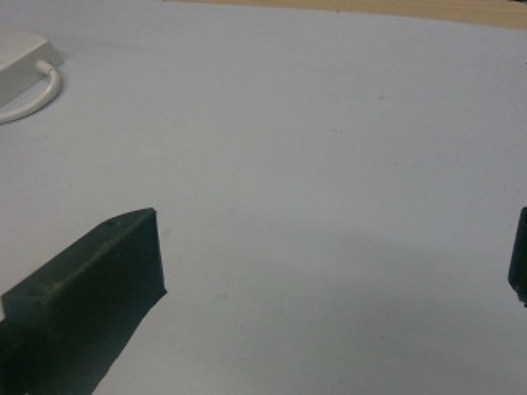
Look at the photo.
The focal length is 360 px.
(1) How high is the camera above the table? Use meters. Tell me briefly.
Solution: The camera is at 0.190 metres.
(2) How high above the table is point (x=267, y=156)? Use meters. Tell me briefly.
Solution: It's 0.000 metres up.
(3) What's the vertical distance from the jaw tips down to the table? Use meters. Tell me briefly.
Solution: The tips are 0.094 metres up.
